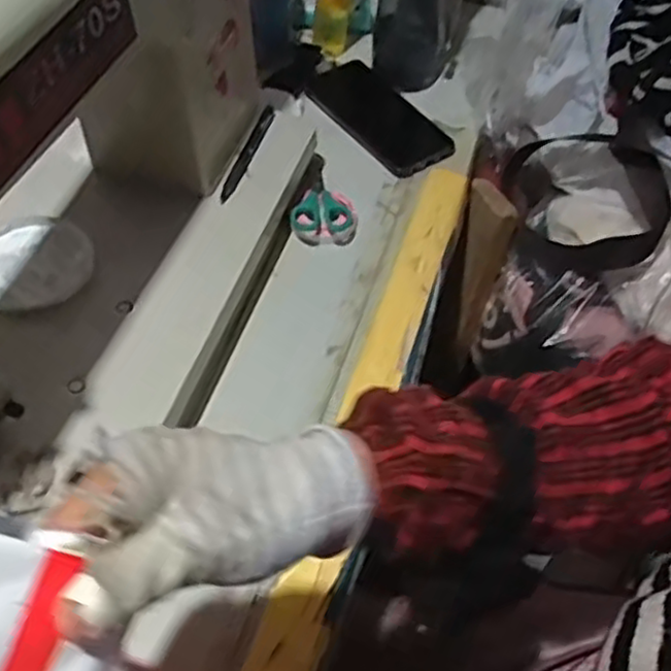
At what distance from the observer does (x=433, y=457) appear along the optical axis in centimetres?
30.3

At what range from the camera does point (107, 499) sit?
0.260 meters

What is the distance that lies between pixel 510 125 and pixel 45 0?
549 millimetres

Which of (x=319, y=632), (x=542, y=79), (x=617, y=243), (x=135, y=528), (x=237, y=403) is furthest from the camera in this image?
(x=542, y=79)

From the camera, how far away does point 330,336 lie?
62.0 centimetres

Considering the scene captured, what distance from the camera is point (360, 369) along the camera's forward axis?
61.0 cm

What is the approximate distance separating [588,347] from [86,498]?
0.629 metres

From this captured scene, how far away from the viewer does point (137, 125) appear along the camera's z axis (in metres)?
0.607

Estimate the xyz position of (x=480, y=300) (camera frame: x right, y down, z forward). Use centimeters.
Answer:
(16.4, -3.9, 82.5)

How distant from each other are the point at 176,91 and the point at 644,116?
46.8 centimetres

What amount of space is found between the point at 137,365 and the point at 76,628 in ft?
0.994

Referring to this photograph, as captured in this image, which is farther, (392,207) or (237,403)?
(392,207)

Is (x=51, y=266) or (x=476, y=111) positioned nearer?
(x=51, y=266)

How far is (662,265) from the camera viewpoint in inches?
28.37

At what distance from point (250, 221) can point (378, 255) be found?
12.4 cm

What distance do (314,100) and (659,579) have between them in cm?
62.5

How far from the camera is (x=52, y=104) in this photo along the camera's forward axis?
0.432 m

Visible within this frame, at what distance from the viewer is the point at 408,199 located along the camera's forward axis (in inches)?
28.88

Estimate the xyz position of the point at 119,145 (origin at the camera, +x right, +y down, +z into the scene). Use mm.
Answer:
(-172, -150, 630)

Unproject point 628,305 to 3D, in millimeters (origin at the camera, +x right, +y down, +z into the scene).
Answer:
(301, -31, 742)

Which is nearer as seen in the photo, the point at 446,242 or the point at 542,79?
the point at 446,242

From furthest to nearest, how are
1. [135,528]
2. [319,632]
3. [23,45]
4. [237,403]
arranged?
[237,403] → [319,632] → [23,45] → [135,528]

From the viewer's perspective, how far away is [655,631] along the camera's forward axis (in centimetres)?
30.6
